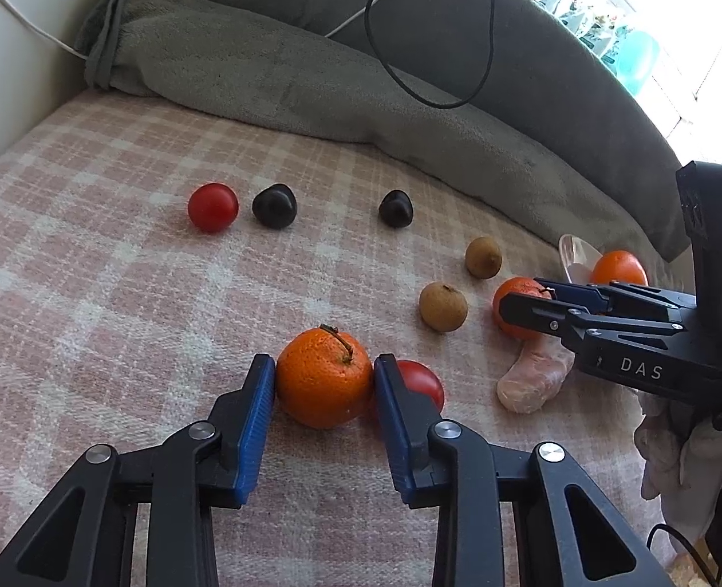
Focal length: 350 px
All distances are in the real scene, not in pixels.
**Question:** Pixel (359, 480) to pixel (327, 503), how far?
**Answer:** 0.016 metres

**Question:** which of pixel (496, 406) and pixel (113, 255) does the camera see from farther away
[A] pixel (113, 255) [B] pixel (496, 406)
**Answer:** B

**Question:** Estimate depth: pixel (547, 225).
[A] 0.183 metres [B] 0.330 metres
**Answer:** B

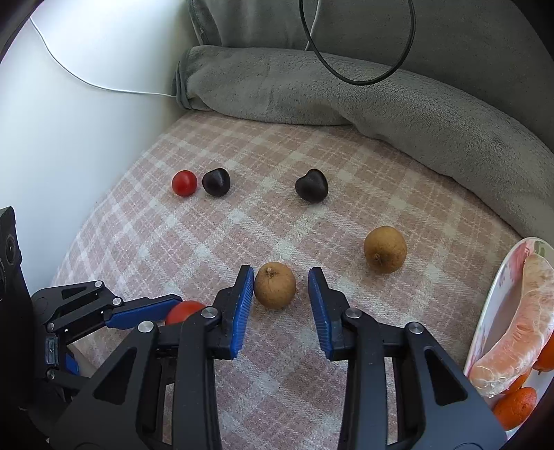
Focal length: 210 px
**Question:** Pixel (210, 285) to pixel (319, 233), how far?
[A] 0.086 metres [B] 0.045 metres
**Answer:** A

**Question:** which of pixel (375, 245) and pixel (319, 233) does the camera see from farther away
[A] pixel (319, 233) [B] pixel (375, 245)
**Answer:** A

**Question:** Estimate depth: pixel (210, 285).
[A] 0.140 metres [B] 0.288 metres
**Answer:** A

